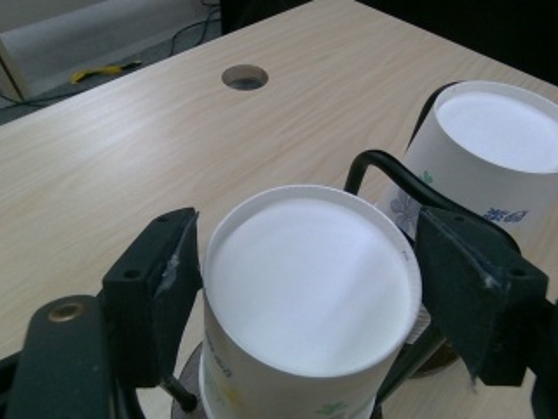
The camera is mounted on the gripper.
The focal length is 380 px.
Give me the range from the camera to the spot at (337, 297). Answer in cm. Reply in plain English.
From where the picture was taken, the spot at (337, 297) is about 8.4 centimetres away.
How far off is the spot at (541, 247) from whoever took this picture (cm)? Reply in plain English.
The spot at (541, 247) is at a depth of 28.1 centimetres.
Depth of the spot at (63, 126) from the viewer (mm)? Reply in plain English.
The distance from the camera to the spot at (63, 126) is 334 millimetres.
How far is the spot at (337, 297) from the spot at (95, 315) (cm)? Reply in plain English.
A string stretched from the spot at (337, 297) to the spot at (95, 315) would measure 4.9 centimetres.
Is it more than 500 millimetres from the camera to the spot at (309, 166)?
No.
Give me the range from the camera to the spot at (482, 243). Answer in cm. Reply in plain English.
From the lens, the spot at (482, 243) is about 7.8 centimetres away.
